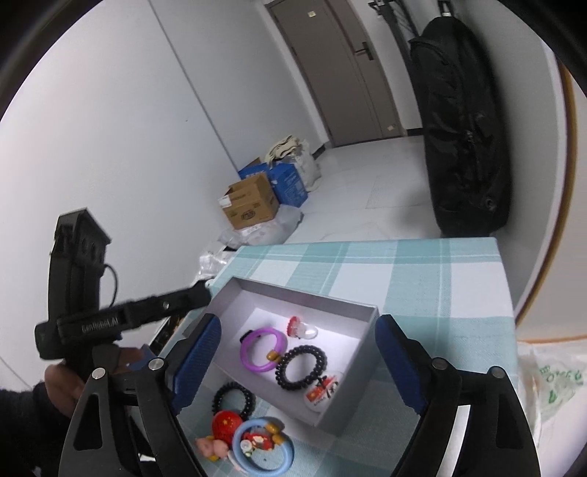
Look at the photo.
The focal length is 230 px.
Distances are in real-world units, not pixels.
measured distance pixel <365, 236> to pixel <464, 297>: 85.1 centimeters
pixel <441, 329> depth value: 17.2 centimeters
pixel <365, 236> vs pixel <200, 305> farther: pixel <365, 236>
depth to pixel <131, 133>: 74.8 centimeters
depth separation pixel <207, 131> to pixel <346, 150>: 99.6 centimeters
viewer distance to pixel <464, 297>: 18.2 centimeters
